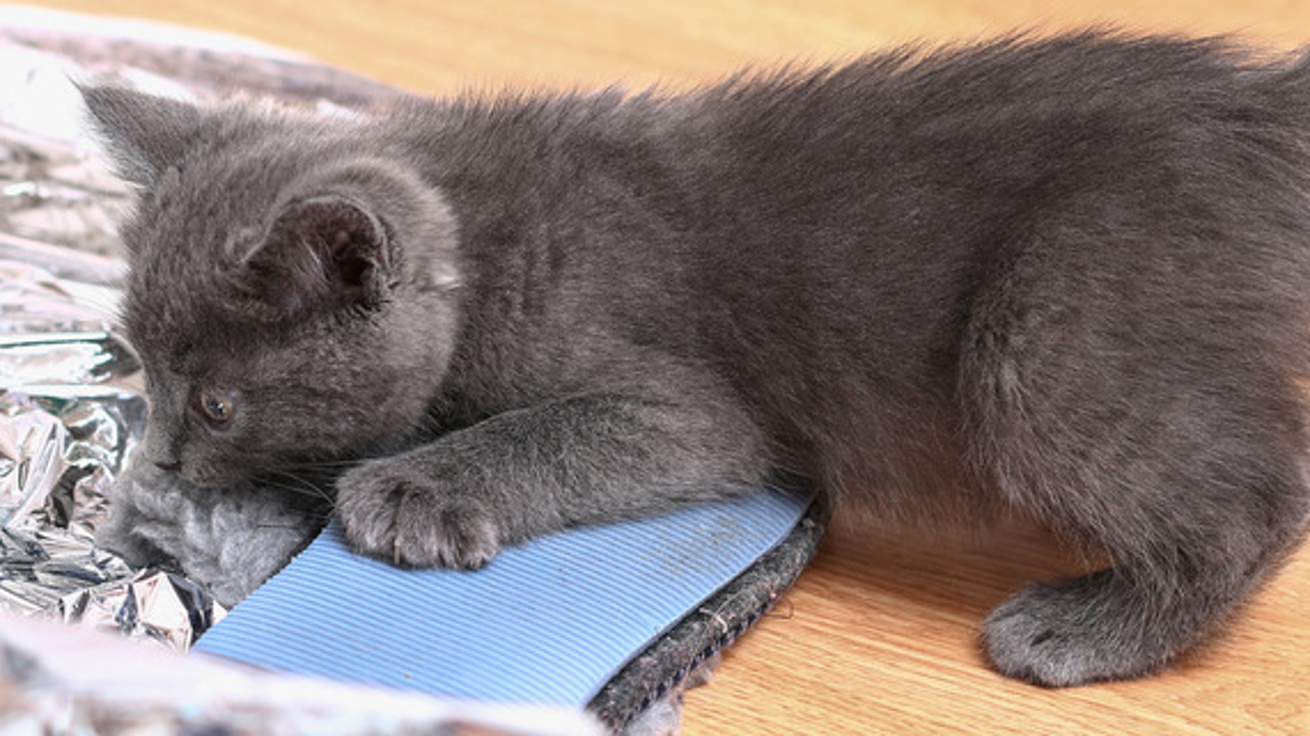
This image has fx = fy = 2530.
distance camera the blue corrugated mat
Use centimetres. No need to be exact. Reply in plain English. Close to 48 centimetres.
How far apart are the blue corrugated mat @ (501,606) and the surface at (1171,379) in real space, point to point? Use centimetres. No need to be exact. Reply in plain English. Around 13 centimetres, point to point.
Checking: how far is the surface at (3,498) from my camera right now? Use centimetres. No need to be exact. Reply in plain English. It's about 52 centimetres away.
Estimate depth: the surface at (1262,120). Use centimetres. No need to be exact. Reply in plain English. The camera is 49 centimetres from the surface at (1262,120).
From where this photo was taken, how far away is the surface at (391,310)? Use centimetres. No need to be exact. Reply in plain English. 49 centimetres from the camera.
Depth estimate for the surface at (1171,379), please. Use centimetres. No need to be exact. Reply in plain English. 48 centimetres or so.
